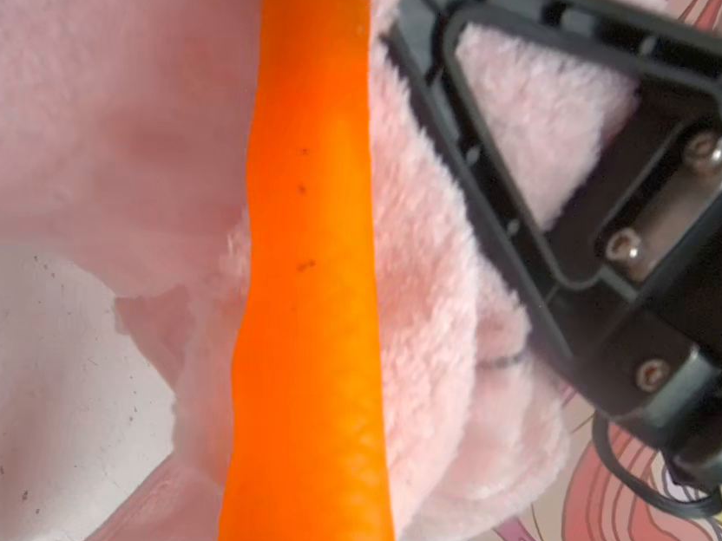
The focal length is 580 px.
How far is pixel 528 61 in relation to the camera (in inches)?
4.49

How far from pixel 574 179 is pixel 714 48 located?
0.029 metres

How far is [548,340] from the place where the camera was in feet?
0.416

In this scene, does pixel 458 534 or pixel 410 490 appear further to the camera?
pixel 458 534

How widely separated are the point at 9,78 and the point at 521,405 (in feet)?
0.374

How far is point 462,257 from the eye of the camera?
10.9 cm

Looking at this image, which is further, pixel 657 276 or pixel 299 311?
pixel 657 276

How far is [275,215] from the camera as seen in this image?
0.282ft

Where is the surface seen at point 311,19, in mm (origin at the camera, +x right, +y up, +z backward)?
(-8, 35, -94)

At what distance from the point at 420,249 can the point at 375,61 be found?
3.0 cm

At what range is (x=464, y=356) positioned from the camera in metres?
0.109

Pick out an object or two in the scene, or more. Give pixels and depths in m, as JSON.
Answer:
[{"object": "handle", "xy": [307, 385], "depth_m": 0.078}]

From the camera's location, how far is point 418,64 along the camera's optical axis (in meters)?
0.105

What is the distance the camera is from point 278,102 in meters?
0.090

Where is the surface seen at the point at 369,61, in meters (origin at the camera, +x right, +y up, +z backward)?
(0.001, 0.031, -0.100)

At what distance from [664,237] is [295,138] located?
0.078 metres

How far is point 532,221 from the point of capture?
0.118 meters

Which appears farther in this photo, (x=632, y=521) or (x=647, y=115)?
(x=632, y=521)
